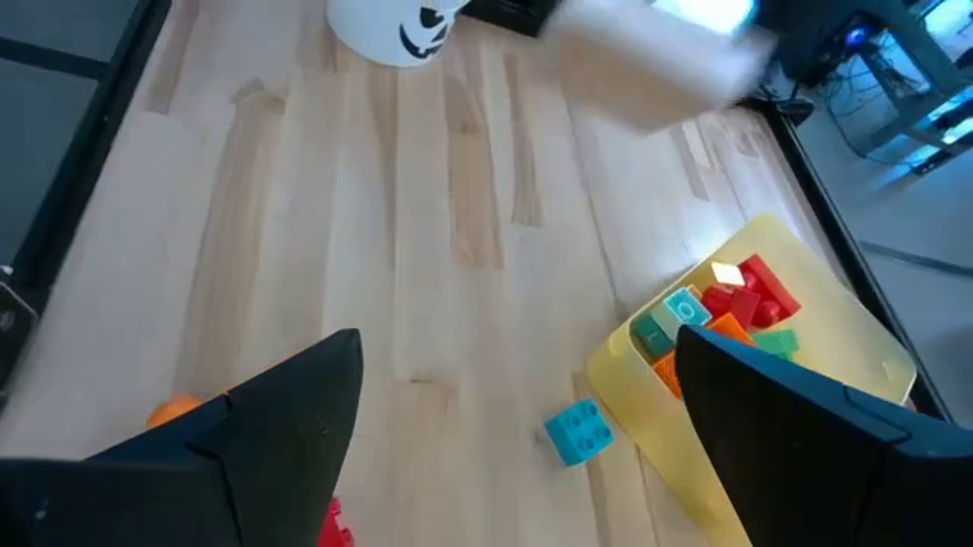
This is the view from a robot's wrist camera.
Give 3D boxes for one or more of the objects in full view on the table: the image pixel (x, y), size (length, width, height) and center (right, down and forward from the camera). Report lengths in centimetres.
1. blue toy block: [579, 432], [3.4, 3.3, 2.3], [6.1, 10.6, 33.1] cm

